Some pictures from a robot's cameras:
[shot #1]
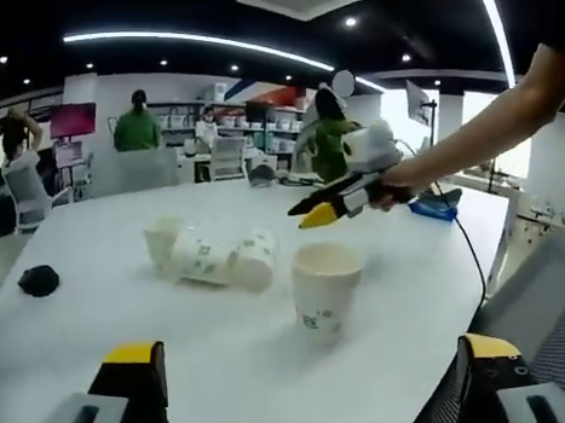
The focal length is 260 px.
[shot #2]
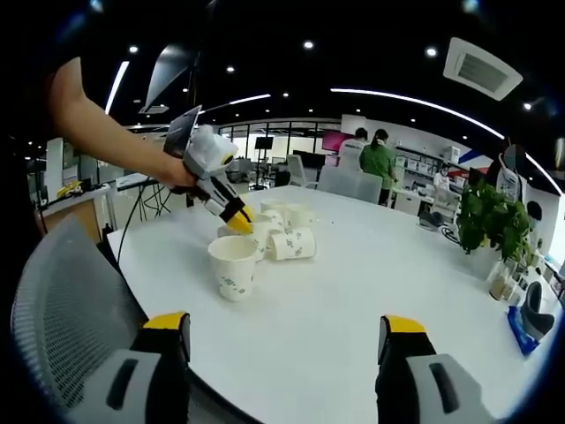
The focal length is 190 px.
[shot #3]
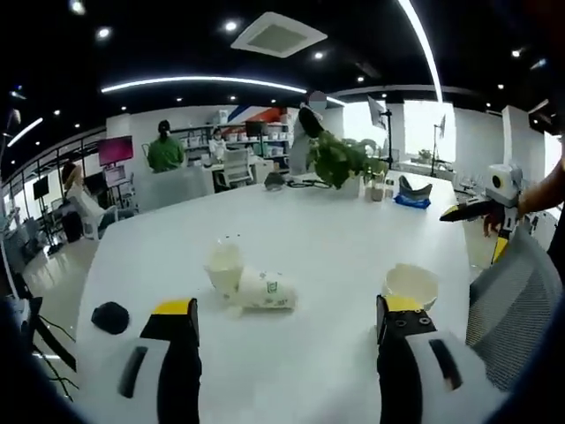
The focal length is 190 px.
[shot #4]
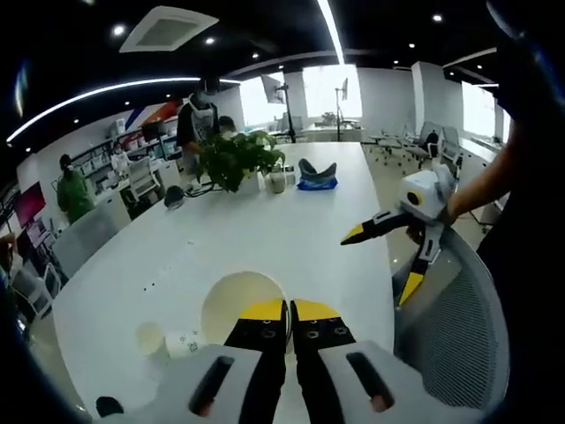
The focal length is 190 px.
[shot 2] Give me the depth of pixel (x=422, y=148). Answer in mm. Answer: about 3701 mm
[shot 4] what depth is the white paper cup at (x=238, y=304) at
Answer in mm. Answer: about 127 mm
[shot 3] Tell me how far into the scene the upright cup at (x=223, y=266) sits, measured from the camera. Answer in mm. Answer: about 262 mm
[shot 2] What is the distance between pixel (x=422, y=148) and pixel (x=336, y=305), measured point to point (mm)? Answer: about 5575 mm
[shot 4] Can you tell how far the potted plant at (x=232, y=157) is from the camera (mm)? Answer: about 679 mm
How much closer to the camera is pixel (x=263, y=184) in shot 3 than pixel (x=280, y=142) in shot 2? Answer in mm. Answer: 3986 mm
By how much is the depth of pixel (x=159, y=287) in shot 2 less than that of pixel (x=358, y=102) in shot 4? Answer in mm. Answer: 4229 mm
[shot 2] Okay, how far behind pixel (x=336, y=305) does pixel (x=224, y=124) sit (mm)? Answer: about 5032 mm
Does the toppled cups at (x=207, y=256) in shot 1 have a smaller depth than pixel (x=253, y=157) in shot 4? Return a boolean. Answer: true
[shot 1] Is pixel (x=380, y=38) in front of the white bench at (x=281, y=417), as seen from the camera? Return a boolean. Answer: false
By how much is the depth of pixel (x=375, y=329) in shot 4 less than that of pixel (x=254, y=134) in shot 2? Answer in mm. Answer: 4940 mm
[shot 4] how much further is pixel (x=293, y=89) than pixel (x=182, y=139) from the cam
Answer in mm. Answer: about 3624 mm
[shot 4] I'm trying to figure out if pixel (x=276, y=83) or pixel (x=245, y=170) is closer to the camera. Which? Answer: pixel (x=245, y=170)
